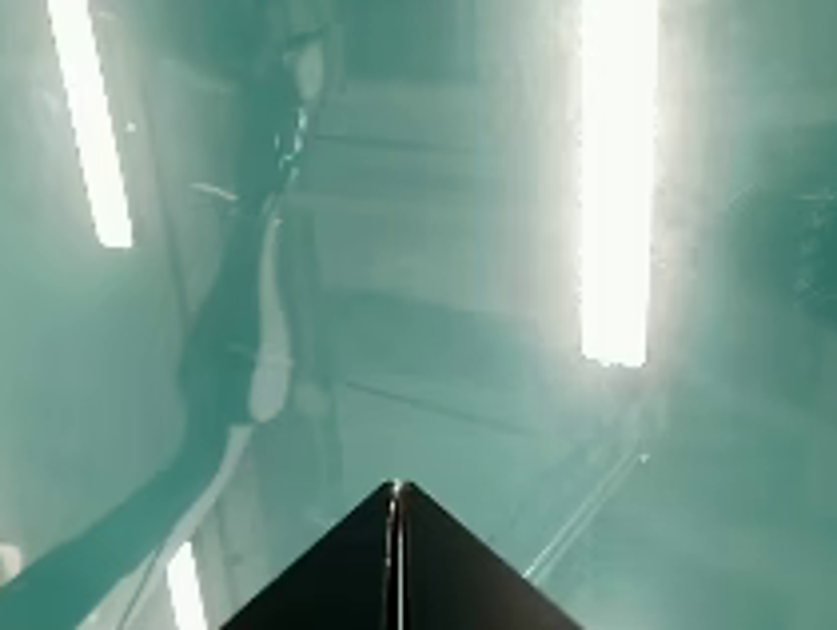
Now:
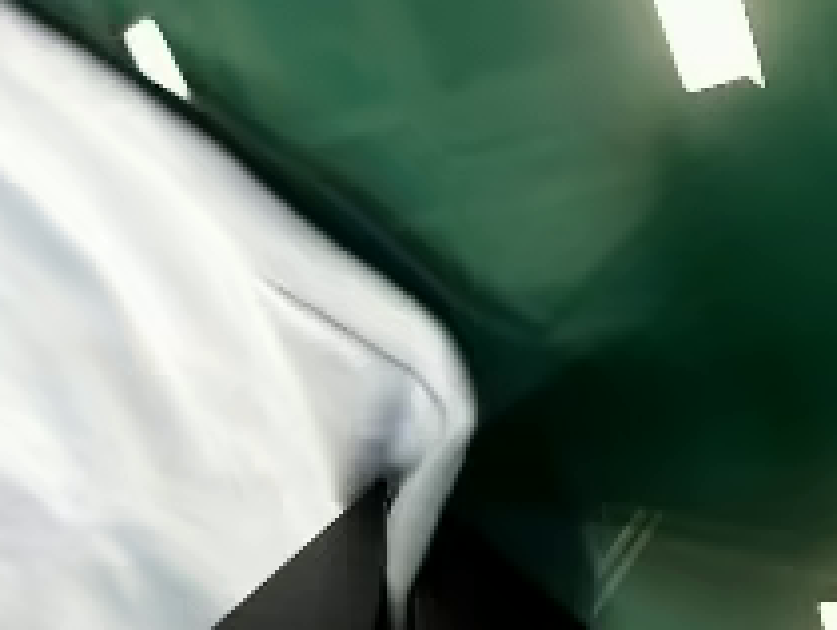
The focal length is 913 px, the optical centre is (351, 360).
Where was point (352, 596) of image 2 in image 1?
on the gripper
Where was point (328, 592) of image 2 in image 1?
on the gripper
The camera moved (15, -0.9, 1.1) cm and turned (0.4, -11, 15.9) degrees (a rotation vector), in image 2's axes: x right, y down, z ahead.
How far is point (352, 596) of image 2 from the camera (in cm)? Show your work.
Same point in image 1: it moves with the camera, so can't triangulate
Depth by eye: about 12.1 cm
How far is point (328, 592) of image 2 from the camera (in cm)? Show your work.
Same point in image 1: it moves with the camera, so can't triangulate
Depth by eye: about 12.0 cm
